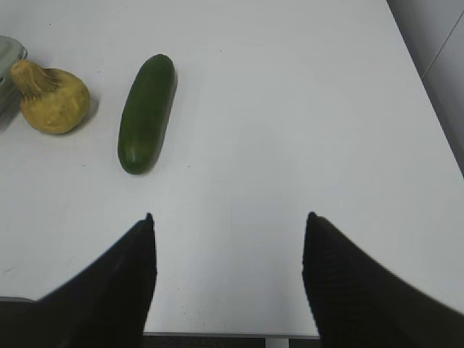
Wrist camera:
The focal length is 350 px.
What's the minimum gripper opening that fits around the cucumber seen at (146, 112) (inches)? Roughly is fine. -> roughly 2 in
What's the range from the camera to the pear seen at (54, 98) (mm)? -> roughly 385 mm
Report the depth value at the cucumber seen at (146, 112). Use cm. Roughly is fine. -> roughly 40 cm
